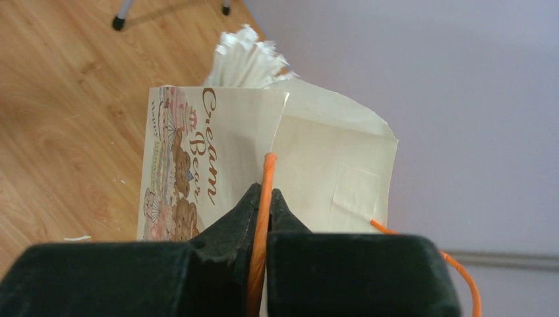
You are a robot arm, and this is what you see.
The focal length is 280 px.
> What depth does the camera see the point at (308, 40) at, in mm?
684 millimeters
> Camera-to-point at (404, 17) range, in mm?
531 millimeters
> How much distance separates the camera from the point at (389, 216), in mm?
830 millimeters
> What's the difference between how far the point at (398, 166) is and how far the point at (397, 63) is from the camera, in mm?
133 millimeters
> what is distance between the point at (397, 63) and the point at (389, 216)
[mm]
450 millimeters
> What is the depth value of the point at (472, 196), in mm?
638 millimeters
